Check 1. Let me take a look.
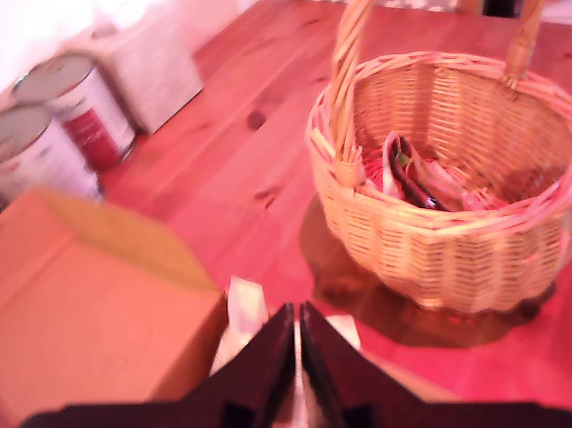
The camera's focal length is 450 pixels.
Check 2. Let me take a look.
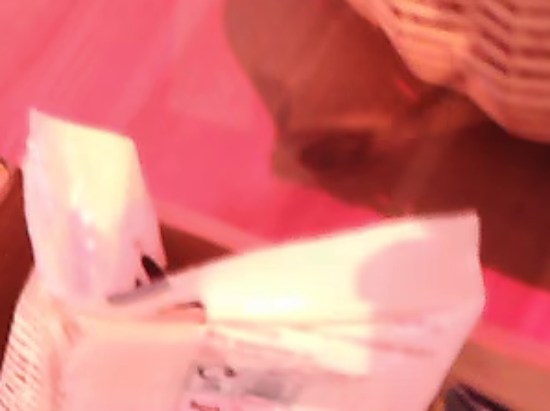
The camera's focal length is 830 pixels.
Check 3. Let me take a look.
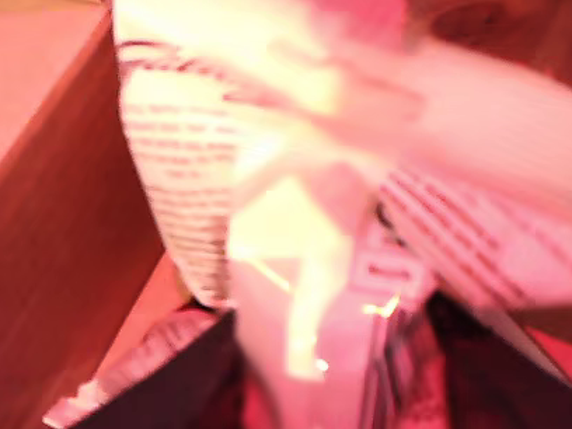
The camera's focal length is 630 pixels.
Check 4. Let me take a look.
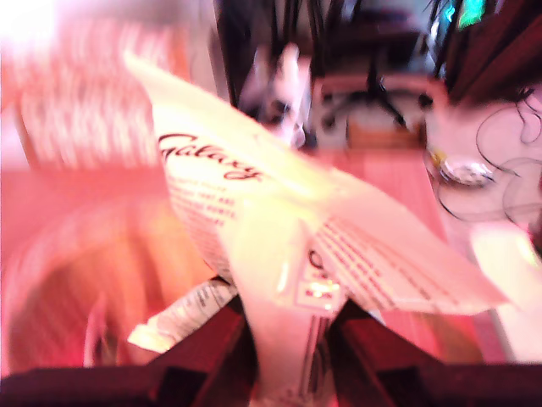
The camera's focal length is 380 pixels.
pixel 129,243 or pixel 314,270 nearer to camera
pixel 314,270

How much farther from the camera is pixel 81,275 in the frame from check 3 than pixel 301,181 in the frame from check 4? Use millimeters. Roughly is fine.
53 millimeters

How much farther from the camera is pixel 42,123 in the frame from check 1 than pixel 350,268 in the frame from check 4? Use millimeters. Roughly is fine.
378 millimeters

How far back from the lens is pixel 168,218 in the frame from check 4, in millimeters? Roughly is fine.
367 millimeters

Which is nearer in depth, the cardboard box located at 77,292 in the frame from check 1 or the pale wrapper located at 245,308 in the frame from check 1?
the pale wrapper

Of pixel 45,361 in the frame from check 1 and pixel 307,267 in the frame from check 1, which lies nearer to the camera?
pixel 45,361 in the frame from check 1

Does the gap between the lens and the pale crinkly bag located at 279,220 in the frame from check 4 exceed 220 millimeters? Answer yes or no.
no

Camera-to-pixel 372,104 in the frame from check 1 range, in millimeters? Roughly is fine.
433 millimeters

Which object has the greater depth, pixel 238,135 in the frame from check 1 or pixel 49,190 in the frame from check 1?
pixel 238,135 in the frame from check 1

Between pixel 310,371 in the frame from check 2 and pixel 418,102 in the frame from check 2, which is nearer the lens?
pixel 310,371 in the frame from check 2

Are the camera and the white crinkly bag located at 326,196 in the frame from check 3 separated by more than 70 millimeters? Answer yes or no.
yes

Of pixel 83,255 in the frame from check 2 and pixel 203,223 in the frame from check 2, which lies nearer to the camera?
pixel 83,255 in the frame from check 2

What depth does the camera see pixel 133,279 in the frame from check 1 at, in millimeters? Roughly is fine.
381 millimeters

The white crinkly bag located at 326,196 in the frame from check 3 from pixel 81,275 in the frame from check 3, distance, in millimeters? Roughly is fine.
83 millimeters

